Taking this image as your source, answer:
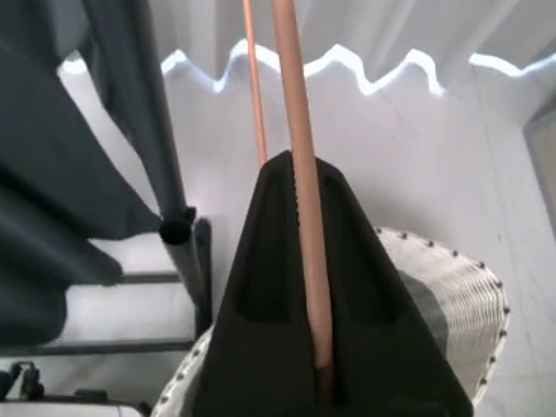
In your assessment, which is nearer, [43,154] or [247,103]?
[43,154]

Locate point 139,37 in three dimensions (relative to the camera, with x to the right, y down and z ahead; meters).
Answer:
(-0.060, -0.075, 0.205)

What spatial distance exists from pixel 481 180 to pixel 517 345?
40.5 centimetres

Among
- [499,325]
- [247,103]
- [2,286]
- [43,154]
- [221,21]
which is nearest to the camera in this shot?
[43,154]

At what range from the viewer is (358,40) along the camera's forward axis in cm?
122.5

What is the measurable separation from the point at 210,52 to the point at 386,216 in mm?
579

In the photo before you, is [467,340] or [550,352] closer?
[467,340]

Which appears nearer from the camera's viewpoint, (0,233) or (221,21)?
(0,233)

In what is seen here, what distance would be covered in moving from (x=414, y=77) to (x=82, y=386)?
43.90 inches

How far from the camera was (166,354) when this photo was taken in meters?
1.048

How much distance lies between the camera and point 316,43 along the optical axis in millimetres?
1223

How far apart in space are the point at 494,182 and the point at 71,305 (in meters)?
1.068

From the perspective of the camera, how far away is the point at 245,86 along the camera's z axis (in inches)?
48.99

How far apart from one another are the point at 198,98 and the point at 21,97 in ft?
2.882

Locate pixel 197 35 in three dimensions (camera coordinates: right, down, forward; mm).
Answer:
(-181, -388, 1064)

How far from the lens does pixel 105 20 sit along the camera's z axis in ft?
0.620

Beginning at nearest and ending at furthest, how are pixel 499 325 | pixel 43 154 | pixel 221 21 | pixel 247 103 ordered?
pixel 43 154, pixel 499 325, pixel 221 21, pixel 247 103

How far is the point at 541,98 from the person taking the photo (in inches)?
53.11

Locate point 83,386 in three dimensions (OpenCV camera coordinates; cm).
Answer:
(-40.5, 36.9, 101.2)

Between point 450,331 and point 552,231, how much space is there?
596 mm

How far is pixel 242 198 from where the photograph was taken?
46.20 inches

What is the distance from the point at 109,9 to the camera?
0.183 m

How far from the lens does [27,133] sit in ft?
1.270
